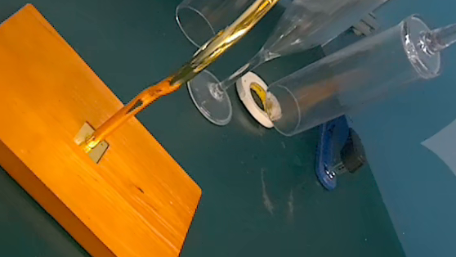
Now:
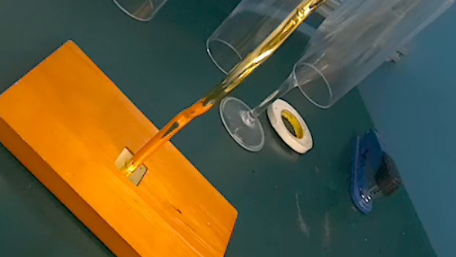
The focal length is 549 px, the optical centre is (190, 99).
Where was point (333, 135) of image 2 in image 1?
[300, 109]
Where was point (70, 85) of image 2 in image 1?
[28, 54]
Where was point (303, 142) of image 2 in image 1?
[270, 115]
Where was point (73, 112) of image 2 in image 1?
[31, 83]
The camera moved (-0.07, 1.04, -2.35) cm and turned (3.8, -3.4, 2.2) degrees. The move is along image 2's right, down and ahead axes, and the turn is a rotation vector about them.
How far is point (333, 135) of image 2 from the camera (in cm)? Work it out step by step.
Same point in image 1: (300, 109)
Lens distortion: small
Without the rotation = (300, 109) rotated by (-3.8, 3.4, -2.2) degrees = (336, 141)
Disparity in y = 141 - 135 = 6 px, too small to triangulate
Estimated depth ≈ 78.2 cm
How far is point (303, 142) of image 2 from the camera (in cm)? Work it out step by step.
Same point in image 1: (270, 115)
Lens distortion: small
Without the rotation = (270, 115) rotated by (-3.8, 3.4, -2.2) degrees = (305, 148)
Disparity in y = 148 - 142 = 6 px, too small to triangulate
Estimated depth ≈ 68.7 cm
